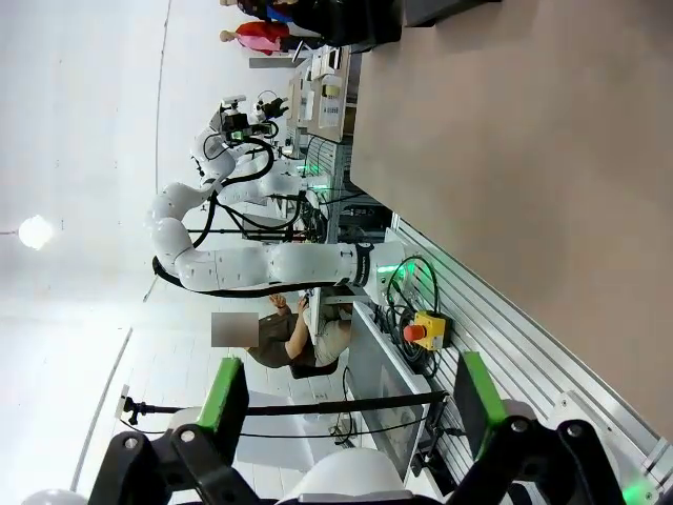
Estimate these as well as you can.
Input: Need the farther of pixel (129,52) and pixel (52,371) from the camera.
Output: Pixel (129,52).
Input: Give me the direct distance from pixel (40,370) to pixel (52,371). Use m.
Output: Around 0.15 m.
Input: Need depth of pixel (40,370) from the camera. Use m.
Output: Around 2.78 m.
Input: Depth of pixel (522,327) from the viewer? Use m.
Output: Around 0.61 m.
Input: How distant is pixel (129,52) from pixel (368,396)? Use m.
Output: Around 4.61 m.
Input: Estimate the camera's range to pixel (182,46). Use m.
Output: Around 3.79 m.
Input: Distance from pixel (522,327) to pixel (182,46)? Use m.
Output: Around 4.68 m.
Input: closest to cam between pixel (52,229) and pixel (368,396)?
Output: Pixel (368,396).
